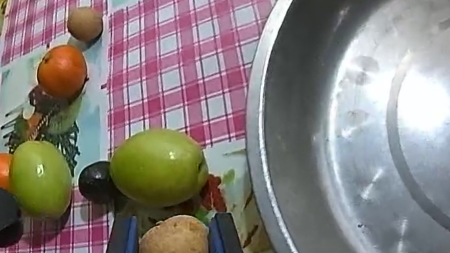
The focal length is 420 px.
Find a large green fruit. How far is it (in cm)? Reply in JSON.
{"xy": [157, 168], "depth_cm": 19.3}
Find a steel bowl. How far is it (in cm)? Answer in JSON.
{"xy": [415, 184], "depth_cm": 15.9}
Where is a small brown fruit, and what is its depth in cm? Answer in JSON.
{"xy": [176, 245], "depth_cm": 11.9}
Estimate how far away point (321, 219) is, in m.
0.16
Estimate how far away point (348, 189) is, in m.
0.17
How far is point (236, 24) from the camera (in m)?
0.24
